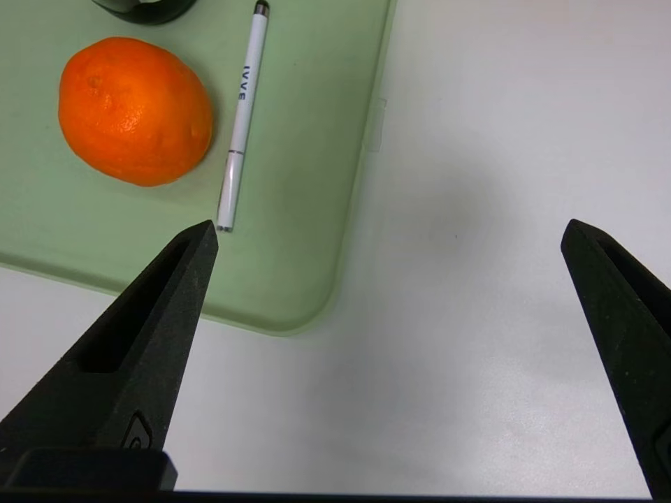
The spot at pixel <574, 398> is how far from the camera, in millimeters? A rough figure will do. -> Approx. 225 mm.
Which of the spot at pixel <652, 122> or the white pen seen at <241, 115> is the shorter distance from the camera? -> The spot at pixel <652, 122>.
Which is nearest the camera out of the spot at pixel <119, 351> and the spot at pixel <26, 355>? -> The spot at pixel <119, 351>.
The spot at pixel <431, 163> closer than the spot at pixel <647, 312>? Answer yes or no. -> No.
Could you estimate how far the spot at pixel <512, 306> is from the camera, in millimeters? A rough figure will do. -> Approx. 235 mm.
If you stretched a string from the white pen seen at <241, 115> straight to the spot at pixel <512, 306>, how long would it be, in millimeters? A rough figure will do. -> Approx. 186 mm.
